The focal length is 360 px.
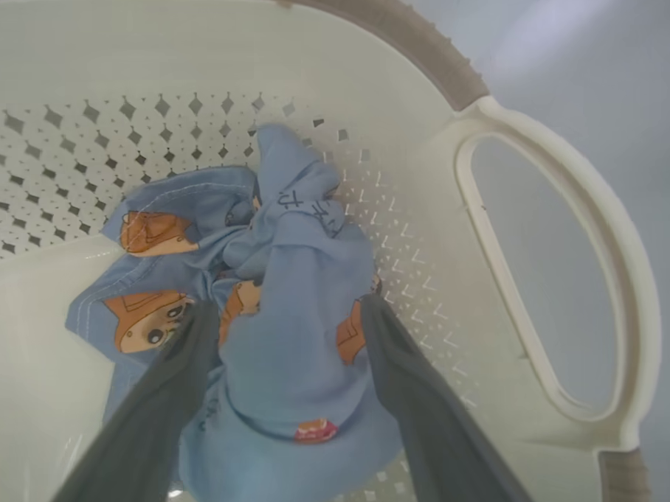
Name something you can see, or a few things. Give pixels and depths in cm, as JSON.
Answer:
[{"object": "clothes", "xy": [264, 332], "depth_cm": 13.0}, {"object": "basket", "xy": [412, 45], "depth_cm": 12.3}]

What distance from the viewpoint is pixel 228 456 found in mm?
123

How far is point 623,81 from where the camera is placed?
0.427m

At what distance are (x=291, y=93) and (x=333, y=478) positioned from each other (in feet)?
0.497

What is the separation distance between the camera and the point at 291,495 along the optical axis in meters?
0.124

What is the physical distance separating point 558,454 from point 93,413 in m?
0.227

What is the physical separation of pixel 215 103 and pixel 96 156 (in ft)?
0.185

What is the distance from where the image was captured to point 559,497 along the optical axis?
11.8 cm

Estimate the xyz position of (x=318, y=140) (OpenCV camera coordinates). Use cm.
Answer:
(-0.7, -4.9, 16.3)

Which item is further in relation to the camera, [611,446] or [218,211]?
[218,211]

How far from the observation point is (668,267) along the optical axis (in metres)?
0.358

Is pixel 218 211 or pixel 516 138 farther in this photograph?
pixel 218 211

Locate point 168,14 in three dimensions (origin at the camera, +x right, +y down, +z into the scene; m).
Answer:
(-0.053, -0.076, 0.111)

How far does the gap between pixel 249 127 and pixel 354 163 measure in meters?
0.050

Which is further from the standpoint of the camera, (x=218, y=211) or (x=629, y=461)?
(x=218, y=211)

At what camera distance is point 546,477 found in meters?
0.123

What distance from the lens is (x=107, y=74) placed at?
11.7 centimetres

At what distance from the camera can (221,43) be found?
0.124 meters
